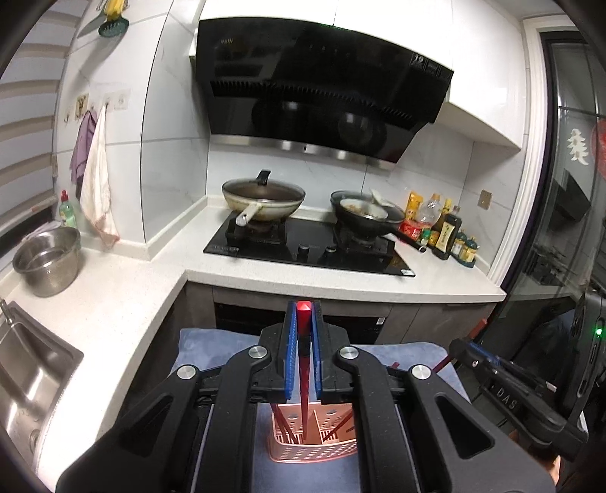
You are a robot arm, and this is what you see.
the point at (319, 244) camera depth: 90 centimeters
lens-to-point at (284, 125) distance: 89 centimeters
the point at (199, 75)/the point at (282, 343) farther from lens: the point at (199, 75)
camera-to-point at (263, 365) distance: 7 centimeters
the point at (436, 306) depth estimate: 75 centimeters
range to the point at (190, 309): 70 centimeters
